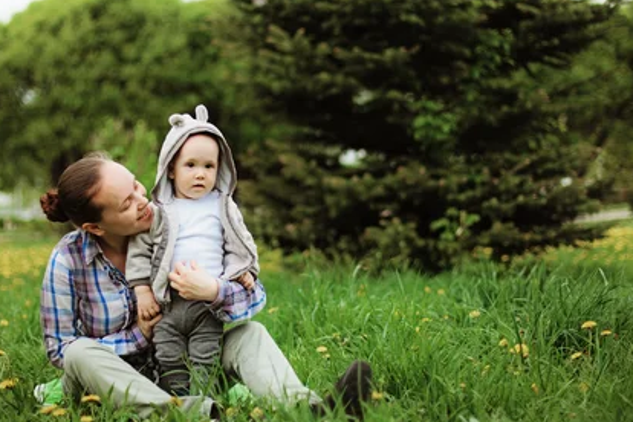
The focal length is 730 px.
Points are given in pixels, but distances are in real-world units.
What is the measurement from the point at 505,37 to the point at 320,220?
2.29 metres

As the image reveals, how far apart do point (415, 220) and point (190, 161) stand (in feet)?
12.2

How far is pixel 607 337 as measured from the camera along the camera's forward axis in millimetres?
3395

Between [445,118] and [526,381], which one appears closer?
[526,381]

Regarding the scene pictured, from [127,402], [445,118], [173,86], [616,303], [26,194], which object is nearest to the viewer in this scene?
[127,402]

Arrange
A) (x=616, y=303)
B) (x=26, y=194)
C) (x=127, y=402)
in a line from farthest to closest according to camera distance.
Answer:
(x=26, y=194)
(x=616, y=303)
(x=127, y=402)

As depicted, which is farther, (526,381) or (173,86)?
(173,86)

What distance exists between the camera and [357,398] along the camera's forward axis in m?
2.46

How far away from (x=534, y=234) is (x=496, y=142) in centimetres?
85

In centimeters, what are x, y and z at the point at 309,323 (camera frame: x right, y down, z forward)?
(-4, 58, 382)

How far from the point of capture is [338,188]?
6131 millimetres

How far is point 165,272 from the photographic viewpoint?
279 cm

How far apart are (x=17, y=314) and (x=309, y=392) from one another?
2.75 m

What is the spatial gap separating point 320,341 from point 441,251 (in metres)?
2.86

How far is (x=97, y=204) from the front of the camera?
9.08 feet

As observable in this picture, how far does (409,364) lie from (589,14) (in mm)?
4400

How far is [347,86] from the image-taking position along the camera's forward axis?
6062mm

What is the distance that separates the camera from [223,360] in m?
2.92

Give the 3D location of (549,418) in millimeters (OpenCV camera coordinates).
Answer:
(792, 705, 2605)

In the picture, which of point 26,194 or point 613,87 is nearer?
point 613,87

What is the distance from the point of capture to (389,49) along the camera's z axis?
18.9ft

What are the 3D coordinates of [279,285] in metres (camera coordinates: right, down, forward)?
(-0.28, 0.54, 5.39)

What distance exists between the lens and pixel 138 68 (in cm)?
1747
